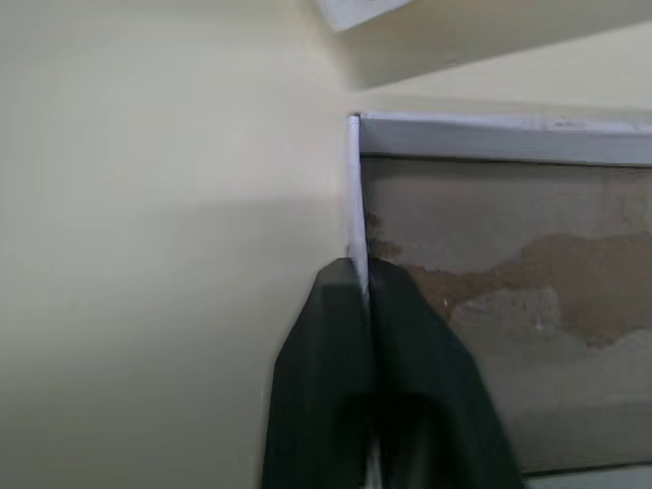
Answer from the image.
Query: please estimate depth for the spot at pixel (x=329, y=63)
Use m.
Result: 0.125 metres
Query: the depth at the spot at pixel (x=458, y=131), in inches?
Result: 3.8 inches
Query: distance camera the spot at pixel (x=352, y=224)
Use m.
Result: 0.085 metres
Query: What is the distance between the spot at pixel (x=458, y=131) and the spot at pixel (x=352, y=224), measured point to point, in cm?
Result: 3.6 centimetres
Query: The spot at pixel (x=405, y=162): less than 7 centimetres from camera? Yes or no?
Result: no
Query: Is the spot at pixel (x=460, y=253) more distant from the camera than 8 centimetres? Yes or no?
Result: yes
